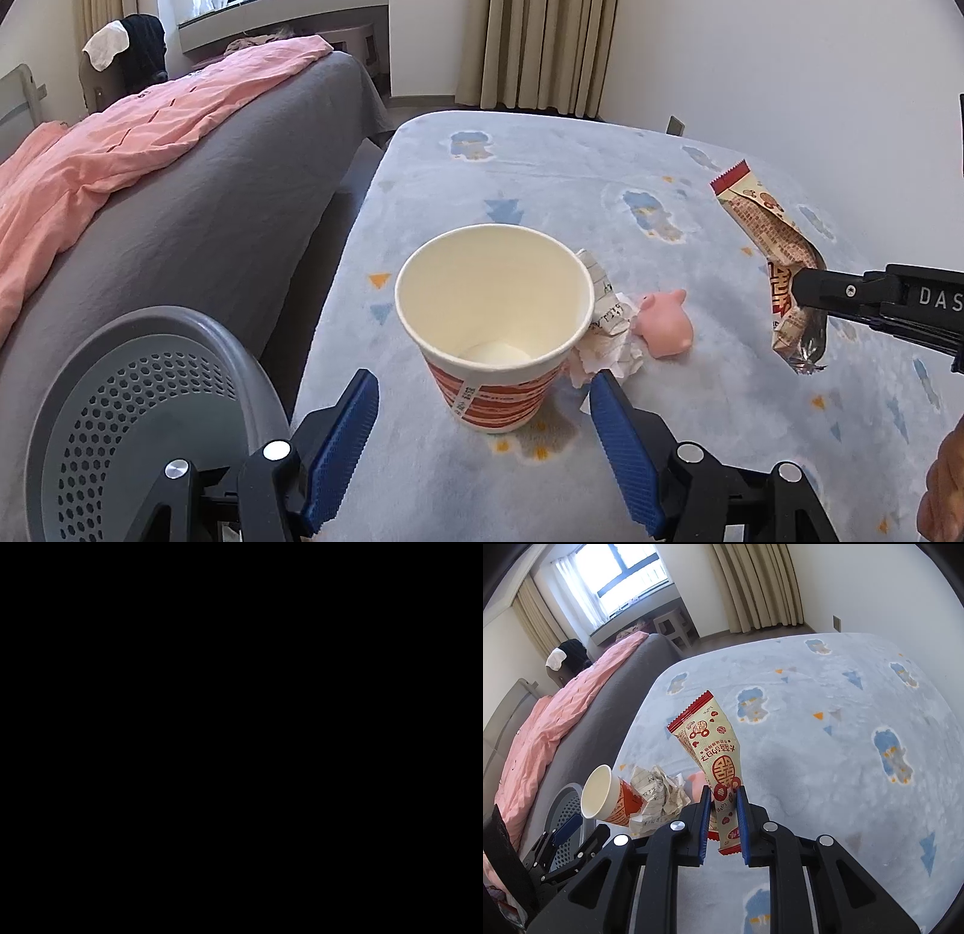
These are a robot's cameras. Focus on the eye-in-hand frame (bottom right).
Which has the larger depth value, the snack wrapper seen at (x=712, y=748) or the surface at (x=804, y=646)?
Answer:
The surface at (x=804, y=646).
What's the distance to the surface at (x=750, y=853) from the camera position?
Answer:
6.3 cm.
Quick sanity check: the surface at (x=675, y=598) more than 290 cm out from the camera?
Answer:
No.
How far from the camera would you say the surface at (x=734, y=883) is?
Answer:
15.1 cm.
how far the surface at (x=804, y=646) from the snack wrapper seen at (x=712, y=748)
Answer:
37.4 cm.
